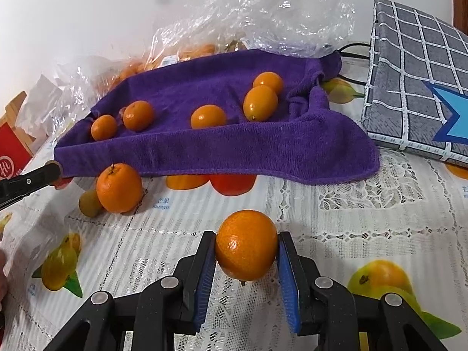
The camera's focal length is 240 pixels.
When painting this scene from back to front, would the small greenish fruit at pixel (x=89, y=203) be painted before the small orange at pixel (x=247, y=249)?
yes

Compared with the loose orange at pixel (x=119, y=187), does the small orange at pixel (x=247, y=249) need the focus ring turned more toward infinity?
no

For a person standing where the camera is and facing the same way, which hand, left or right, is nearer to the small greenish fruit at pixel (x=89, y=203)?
left

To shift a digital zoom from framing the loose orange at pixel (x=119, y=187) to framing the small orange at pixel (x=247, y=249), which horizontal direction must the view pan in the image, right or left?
right

